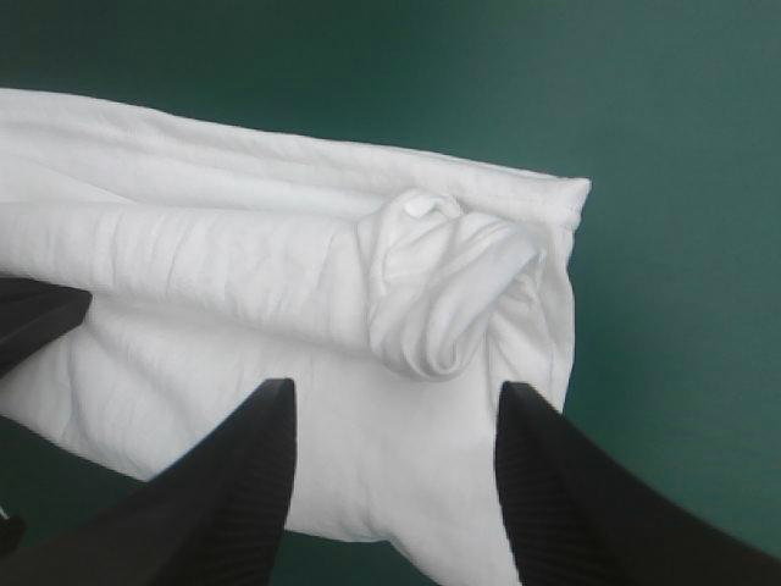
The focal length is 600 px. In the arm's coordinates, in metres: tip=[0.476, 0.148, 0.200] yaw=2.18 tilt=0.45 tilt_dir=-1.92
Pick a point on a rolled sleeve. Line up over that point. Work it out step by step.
Rolled sleeve: at (447, 299)
Going straight down, the gripper lands at: (440, 379)
Error right in the image ≈ 0.001 m
Error up in the image ≈ 0.022 m
Image right, in the arm's axes = (cos(yaw), sin(yaw)) = (cos(2.18), sin(2.18)) = (-0.572, 0.820)
Image up, in the arm's axes = (-sin(yaw), cos(yaw)) = (-0.820, -0.572)
Move = error right × image right + error up × image up = 0.001 × (-0.572, 0.820) + 0.022 × (-0.820, -0.572) = (-0.019, -0.012) m
Goal = tip + move = (0.476, 0.148) + (-0.019, -0.012) = (0.457, 0.136) m
Length of the move = √((-0.019)² + (-0.012)²) = 0.022 m
Lined up before the move (within 0.02 m)? 0.022 ≥ 0.02, so no
